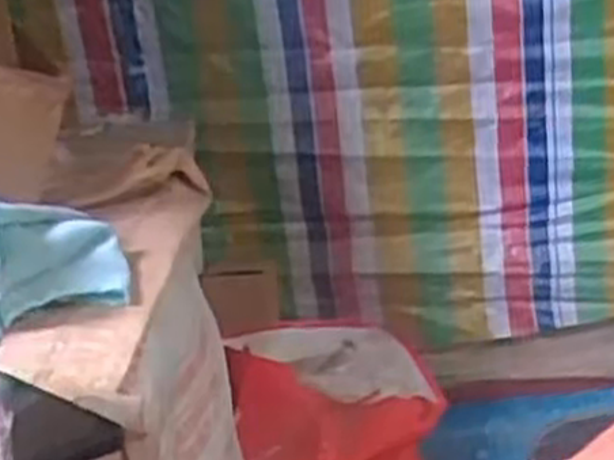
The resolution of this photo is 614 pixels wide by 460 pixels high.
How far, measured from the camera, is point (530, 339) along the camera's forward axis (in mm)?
1378

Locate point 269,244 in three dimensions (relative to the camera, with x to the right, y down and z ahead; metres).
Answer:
(-0.046, 0.019, 1.322)

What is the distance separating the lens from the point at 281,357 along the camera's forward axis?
121.1cm

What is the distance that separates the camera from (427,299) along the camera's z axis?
133.3 centimetres

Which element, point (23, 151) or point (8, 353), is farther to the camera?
point (23, 151)

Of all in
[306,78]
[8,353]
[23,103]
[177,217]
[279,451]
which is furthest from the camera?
[306,78]

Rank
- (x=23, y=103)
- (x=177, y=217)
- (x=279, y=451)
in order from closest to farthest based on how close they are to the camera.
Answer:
(x=23, y=103) < (x=177, y=217) < (x=279, y=451)

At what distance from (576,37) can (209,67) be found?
43.5 cm

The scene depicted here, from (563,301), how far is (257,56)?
489mm

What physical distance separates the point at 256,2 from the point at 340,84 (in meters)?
0.141

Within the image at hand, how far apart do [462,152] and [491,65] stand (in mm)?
115

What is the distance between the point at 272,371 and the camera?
1.148 metres

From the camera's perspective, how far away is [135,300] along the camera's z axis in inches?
28.33

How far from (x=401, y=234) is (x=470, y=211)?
91 mm

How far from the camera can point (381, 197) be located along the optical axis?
1.303 meters

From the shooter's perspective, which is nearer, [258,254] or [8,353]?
[8,353]

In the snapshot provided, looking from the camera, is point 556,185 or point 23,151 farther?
point 556,185

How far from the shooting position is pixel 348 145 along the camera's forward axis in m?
1.279

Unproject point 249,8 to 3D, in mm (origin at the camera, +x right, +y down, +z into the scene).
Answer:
(-69, -266, 1279)

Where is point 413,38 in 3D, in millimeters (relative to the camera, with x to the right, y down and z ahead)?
(126, -225, 1245)

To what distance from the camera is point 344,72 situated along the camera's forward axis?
1.267 m

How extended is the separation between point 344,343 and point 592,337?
37.1 cm

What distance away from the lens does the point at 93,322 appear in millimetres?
689
